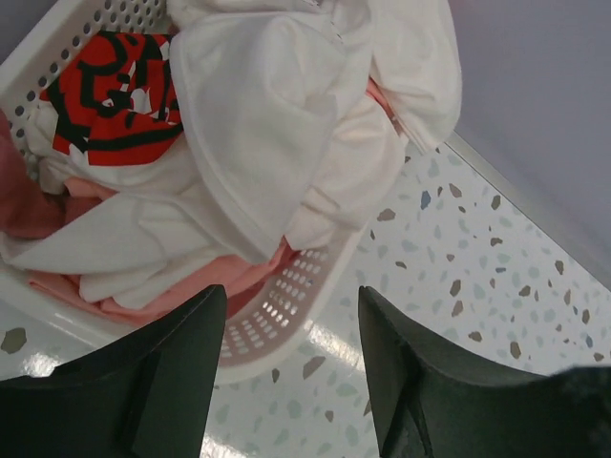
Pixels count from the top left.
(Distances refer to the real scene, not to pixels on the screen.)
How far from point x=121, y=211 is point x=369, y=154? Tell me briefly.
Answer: 168mm or so.
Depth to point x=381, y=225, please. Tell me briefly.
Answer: Around 385mm.
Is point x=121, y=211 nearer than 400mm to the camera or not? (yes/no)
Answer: yes
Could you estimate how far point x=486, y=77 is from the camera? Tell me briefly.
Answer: The depth is 367mm.
